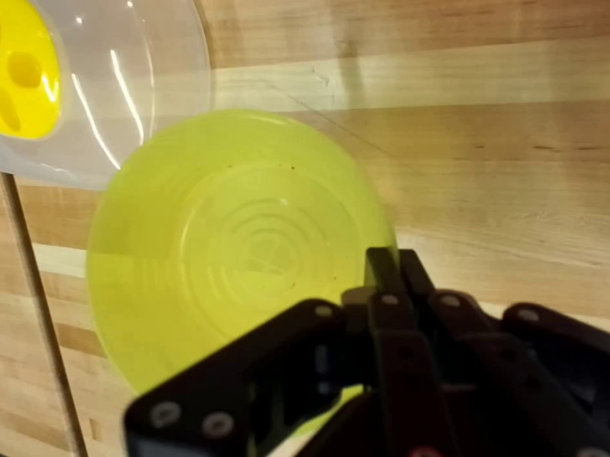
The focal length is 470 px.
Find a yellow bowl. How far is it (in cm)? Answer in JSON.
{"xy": [239, 218], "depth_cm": 20.4}
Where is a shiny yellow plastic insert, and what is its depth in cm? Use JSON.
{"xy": [0, 55], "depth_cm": 28.4}
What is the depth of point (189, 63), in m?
0.288
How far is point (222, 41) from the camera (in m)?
0.277
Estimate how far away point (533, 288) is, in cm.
24.5
